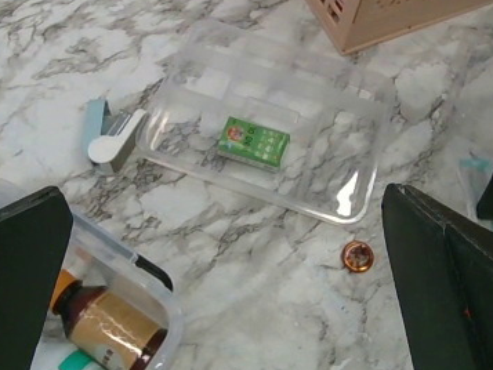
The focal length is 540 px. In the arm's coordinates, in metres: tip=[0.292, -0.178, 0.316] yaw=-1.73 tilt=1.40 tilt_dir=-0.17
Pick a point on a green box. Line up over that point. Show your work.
Green box: pixel (247, 142)
Spot straight below the gripper: (213, 353)
Error right in the image ≈ 0.025 m
Error up in the image ≈ 0.166 m
Image right, in the arm's axes = (cos(yaw), sin(yaw)) = (cos(-1.73), sin(-1.73)) = (-0.159, -0.987)
Image up, in the arm's axes = (-sin(yaw), cos(yaw)) = (0.987, -0.159)
Move = error right × image right + error up × image up = 0.025 × (-0.159, -0.987) + 0.166 × (0.987, -0.159) = (0.160, -0.051) m
Target = tip + move = (0.292, -0.178) + (0.160, -0.051) = (0.452, -0.229) m
Distance to move = √(0.160² + (-0.051)²) = 0.168 m
Lined up before the move (within 0.02 m)? 0.168 ≥ 0.02, so no
